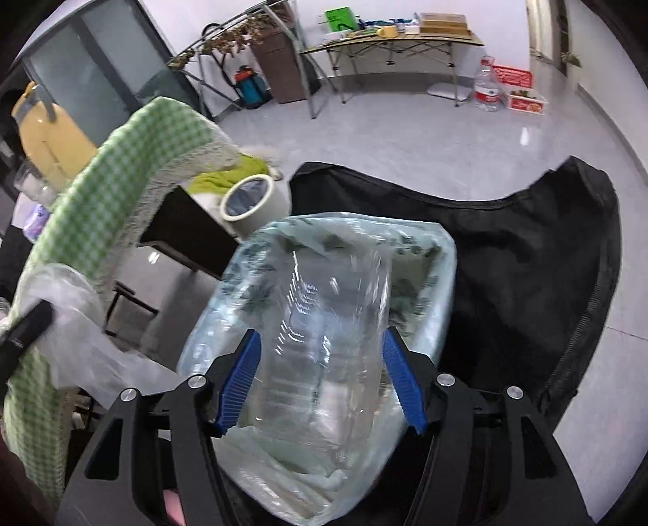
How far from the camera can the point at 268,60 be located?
56.71 inches

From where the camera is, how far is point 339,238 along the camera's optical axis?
236 millimetres

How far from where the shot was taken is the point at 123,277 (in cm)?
138.4

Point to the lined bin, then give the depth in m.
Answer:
(438, 259), 0.175 m

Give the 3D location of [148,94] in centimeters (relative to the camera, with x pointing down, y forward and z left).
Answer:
(-163.3, 146.8, 164.2)

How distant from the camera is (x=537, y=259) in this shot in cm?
17.1

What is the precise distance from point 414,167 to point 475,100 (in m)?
0.861

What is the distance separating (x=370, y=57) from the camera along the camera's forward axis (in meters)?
1.355

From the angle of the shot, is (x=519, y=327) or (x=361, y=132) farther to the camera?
(x=361, y=132)

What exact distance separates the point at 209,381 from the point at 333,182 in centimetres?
34.1

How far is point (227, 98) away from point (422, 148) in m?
2.184

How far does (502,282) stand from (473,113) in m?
1.469

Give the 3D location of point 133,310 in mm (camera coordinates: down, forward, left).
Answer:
(256, 1164, 1130)

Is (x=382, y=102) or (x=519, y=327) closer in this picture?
(x=519, y=327)

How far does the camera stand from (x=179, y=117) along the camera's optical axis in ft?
0.714

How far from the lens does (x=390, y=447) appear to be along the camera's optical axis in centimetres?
11.8

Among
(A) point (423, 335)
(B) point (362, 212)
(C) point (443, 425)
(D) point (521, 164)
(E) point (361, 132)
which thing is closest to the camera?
(C) point (443, 425)

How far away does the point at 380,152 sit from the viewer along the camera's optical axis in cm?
110.6
